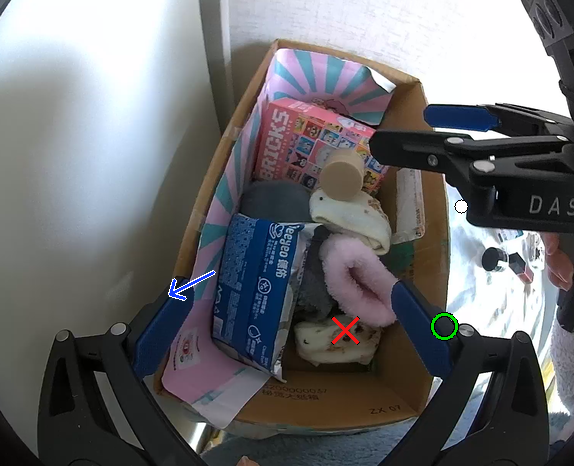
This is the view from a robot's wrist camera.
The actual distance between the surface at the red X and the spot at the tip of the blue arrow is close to 16 centimetres.
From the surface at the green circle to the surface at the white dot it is 31 centimetres.
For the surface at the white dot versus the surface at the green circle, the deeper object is the surface at the white dot.
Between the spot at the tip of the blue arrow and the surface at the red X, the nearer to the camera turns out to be the spot at the tip of the blue arrow.
